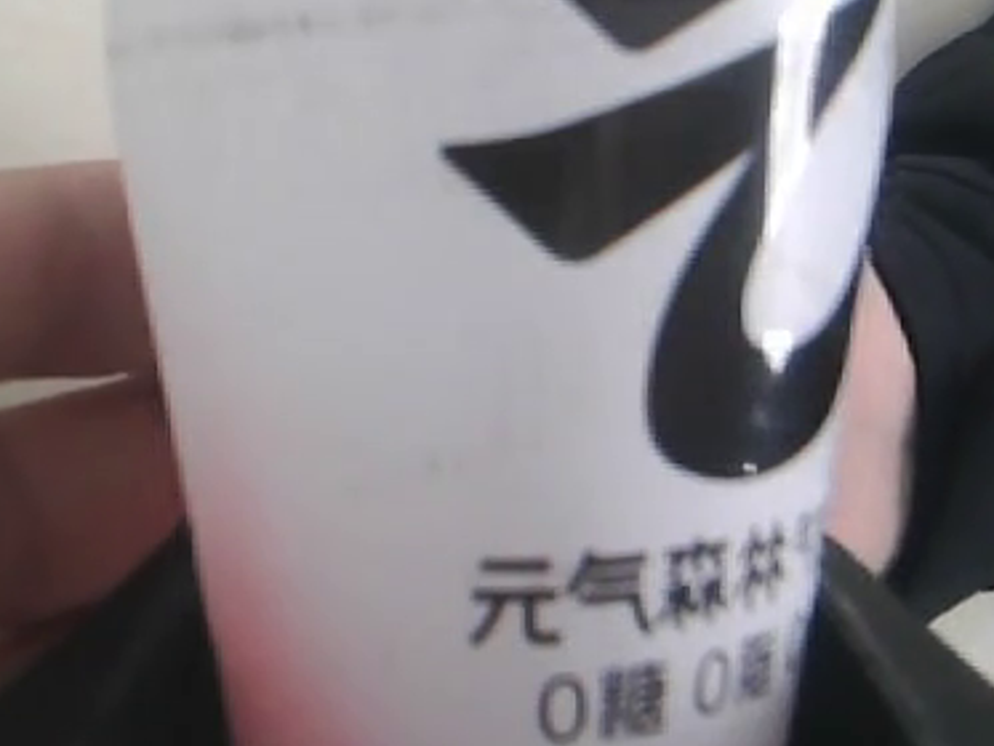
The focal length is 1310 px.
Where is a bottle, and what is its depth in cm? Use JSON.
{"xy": [502, 62], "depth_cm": 7.3}
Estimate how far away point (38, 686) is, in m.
0.086
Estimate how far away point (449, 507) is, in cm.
7.8
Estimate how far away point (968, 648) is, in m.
0.358
